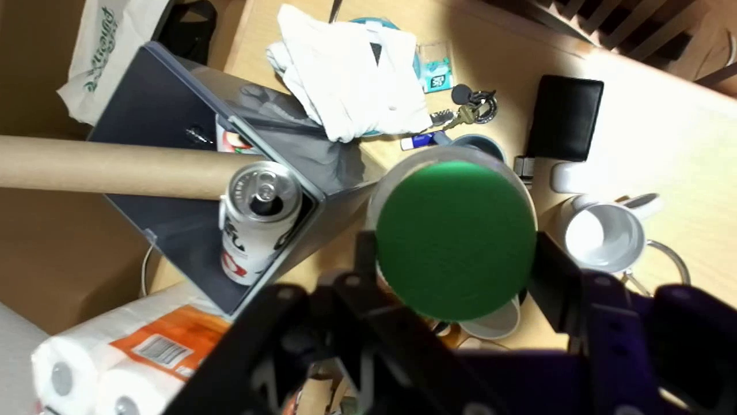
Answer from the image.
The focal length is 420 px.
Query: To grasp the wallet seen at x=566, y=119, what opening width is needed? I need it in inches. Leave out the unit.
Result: 3
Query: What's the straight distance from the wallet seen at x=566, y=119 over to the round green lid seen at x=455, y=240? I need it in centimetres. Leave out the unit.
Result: 51
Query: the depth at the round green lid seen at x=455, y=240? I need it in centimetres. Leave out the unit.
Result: 16
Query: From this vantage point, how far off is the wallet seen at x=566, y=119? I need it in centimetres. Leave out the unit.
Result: 58
